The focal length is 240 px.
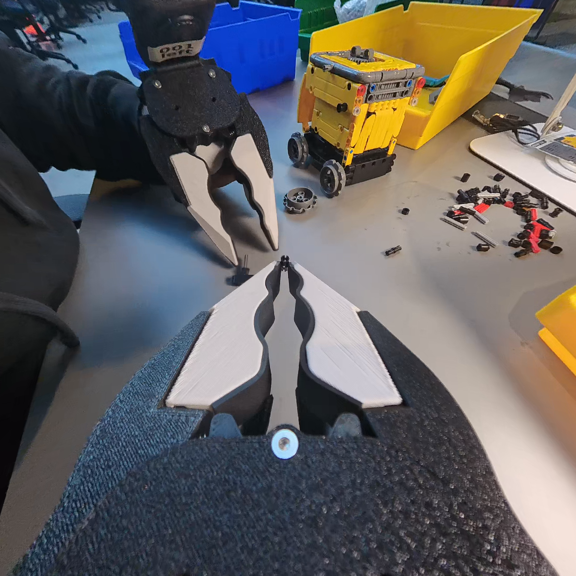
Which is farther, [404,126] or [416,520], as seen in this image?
[404,126]

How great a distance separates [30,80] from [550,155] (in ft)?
2.00

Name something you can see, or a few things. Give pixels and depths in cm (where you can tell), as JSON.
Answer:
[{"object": "blue bin", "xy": [252, 40], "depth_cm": 43.1}, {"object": "loose grey wheel", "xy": [300, 199], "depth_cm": 27.6}, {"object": "yellow brick-built vehicle", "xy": [358, 118], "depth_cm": 24.7}, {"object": "small black pin", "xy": [283, 260]}, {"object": "beam", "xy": [241, 274]}]

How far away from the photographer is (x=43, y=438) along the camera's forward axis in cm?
16.0

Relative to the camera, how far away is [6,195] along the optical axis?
188mm

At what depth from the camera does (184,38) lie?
153 millimetres

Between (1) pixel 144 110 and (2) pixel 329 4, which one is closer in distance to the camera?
(1) pixel 144 110

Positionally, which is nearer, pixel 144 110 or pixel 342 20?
pixel 144 110

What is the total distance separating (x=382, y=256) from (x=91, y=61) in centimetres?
495.8

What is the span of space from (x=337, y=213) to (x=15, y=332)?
29.1 cm

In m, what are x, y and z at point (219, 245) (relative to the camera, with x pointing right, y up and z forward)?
(-0.061, 0.038, 0.218)

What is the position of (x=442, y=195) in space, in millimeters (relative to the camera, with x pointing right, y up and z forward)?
(182, 109, 286)

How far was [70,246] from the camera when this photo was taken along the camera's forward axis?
24.3cm

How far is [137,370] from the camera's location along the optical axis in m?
0.18

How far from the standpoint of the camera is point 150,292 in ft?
0.74

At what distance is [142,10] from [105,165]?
0.25m

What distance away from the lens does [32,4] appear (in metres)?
2.87

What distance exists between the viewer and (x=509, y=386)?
0.17 m
